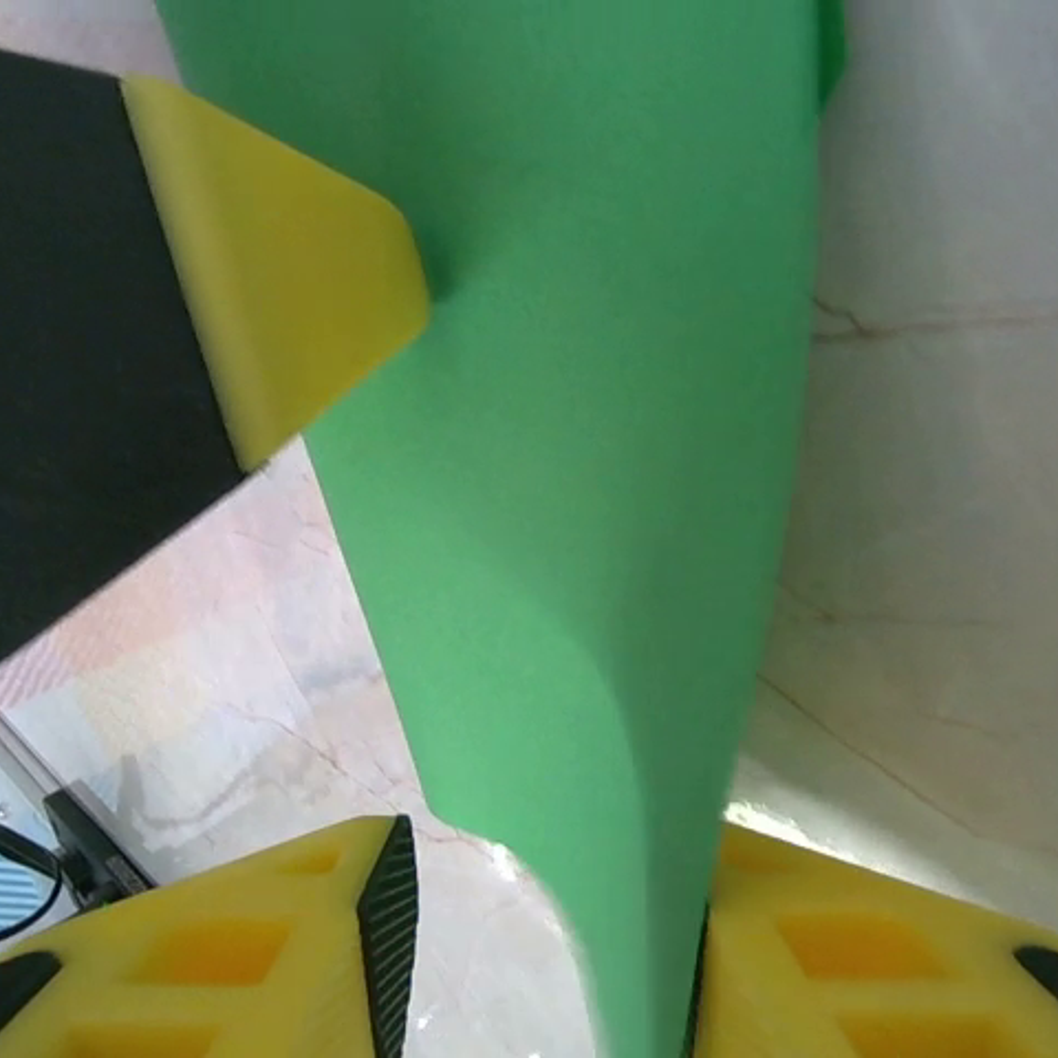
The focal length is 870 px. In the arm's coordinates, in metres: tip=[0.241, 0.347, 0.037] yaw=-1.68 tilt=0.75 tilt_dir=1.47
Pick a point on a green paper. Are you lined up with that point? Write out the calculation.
Green paper: pixel (558, 483)
Where the gripper would land if lowered straight down: (672, 735)
Gap right in the picture: about -0.017 m
Gap up in the picture: about 0.030 m
Picture right, in the arm's axes = (cos(yaw), sin(yaw)) = (cos(-1.68), sin(-1.68)) = (-0.109, -0.994)
Picture up, in the arm's axes = (-sin(yaw), cos(yaw)) = (0.994, -0.109)
Move = gap right * picture right + gap up * picture up = -0.017 * (-0.109, -0.994) + 0.030 * (0.994, -0.109) = (0.032, 0.014) m
New position = tip + move = (0.241, 0.347) + (0.032, 0.014) = (0.273, 0.361) m
Distance to move = sqrt(0.032^2 + 0.014^2) = 0.035 m
Lined up (within 0.02 m)? 0.035 >= 0.02, so no
